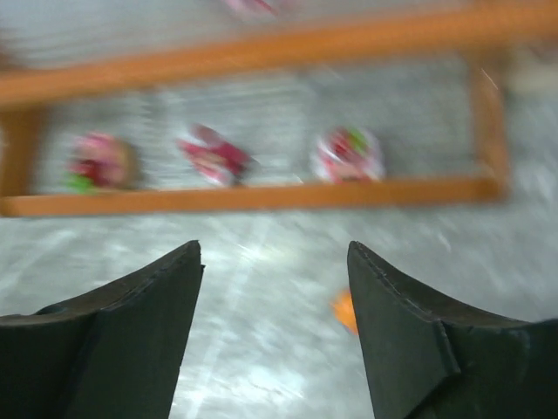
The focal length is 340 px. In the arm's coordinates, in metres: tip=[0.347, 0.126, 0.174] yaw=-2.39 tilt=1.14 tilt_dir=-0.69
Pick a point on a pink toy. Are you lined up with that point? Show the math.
Pink toy: at (221, 161)
Where the gripper would land, going straight down: (330, 273)
Gap right in the picture ≈ -0.086 m
Gap up in the picture ≈ 0.095 m
Picture right, in the arm's axes = (cos(yaw), sin(yaw)) = (cos(-2.39), sin(-2.39)) = (-0.731, -0.683)
Picture up, in the arm's axes = (-sin(yaw), cos(yaw)) = (0.683, -0.731)
Move = gap right × picture right + gap up × picture up = -0.086 × (-0.731, -0.683) + 0.095 × (0.683, -0.731) = (0.128, -0.011) m
Goal = tip + move = (0.347, 0.126) + (0.128, -0.011) = (0.475, 0.115) m
Length of the move = √(0.128² + (-0.011)²) = 0.128 m
Lined up (within 0.02 m)? 0.128 ≥ 0.02, so no
